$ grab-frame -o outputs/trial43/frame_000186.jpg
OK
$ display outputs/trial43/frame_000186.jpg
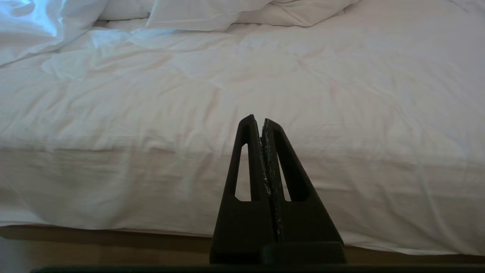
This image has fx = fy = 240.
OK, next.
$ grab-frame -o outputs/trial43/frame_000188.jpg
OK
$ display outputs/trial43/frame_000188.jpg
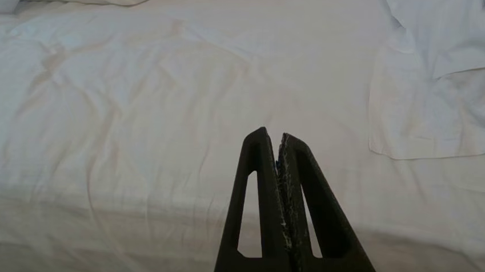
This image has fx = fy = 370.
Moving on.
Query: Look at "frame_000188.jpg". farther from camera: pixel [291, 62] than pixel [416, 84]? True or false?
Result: true
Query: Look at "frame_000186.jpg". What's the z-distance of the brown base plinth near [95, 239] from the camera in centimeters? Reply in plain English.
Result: The camera is 80.3cm from the brown base plinth near [95, 239].
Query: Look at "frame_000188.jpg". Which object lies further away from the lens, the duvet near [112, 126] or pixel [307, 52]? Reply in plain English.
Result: Pixel [307, 52].
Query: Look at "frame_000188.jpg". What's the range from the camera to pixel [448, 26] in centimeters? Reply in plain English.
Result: I'd estimate 42.0cm.
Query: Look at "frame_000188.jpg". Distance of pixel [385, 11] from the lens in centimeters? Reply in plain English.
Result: Looks like 61.3cm.
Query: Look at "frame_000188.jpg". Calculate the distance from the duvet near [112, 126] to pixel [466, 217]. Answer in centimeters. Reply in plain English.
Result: Somewhere around 37.0cm.
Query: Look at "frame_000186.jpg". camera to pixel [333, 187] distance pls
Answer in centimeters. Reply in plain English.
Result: 38.3cm or so.
